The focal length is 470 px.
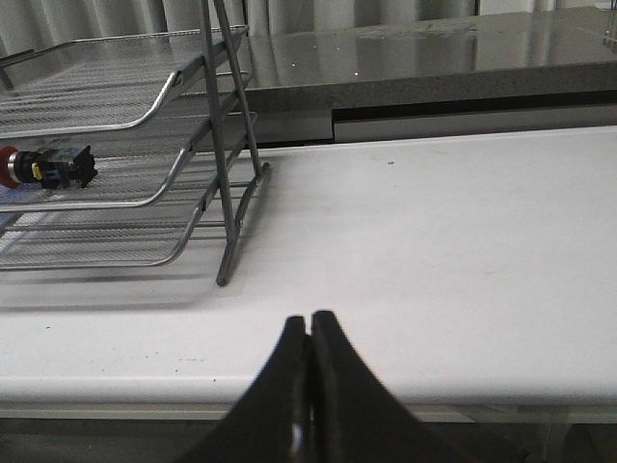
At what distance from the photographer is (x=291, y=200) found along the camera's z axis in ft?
1.91

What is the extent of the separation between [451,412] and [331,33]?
0.99 metres

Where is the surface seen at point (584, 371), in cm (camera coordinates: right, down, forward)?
(18.6, 10.1, 31.9)

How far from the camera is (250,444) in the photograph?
6.4 cm

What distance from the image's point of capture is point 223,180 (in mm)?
459

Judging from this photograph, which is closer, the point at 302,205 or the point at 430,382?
the point at 430,382

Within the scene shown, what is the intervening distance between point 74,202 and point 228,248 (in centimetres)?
14.3

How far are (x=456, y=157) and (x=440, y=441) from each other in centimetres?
61.8

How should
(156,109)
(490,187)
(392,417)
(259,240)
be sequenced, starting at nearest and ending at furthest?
(392,417) → (156,109) → (259,240) → (490,187)

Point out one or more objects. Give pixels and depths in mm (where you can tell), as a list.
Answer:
- whole button (46,165): 420 mm
- rack (145,145)

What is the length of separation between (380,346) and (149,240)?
286 mm

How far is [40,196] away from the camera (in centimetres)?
44.7

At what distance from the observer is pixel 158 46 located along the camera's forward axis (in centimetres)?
67.5

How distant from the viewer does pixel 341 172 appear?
0.64m

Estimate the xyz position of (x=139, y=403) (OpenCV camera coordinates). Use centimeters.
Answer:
(-12.1, 13.4, 35.0)

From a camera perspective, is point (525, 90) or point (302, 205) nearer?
point (302, 205)

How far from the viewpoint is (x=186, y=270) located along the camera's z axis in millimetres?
467

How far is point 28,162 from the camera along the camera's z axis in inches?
16.73
